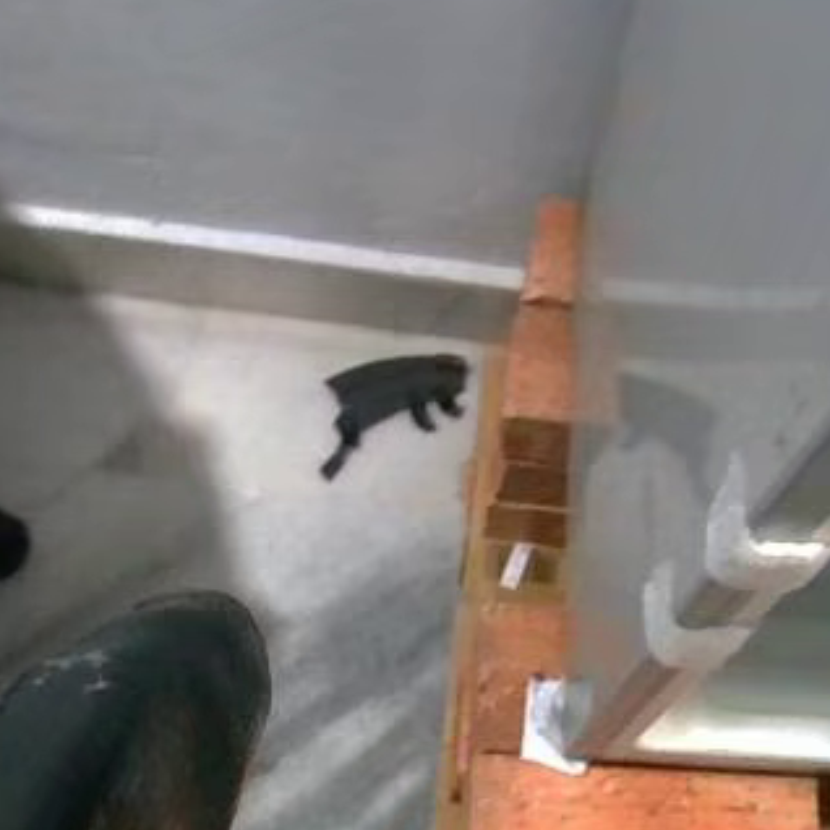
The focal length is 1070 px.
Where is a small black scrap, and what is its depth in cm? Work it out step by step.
Pixel: (387, 403)
Edges: (335, 425), (465, 364)
Size in the image = √((465 - 335)² + (425 - 364)²) = 144 px
True size ≈ 12.1 cm
Distance from the camera = focal length · true size / size in the image = 1070 · 12.1 / 144 = 89.9 cm
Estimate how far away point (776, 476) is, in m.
0.279
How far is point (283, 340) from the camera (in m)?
0.889
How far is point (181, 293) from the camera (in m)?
0.877
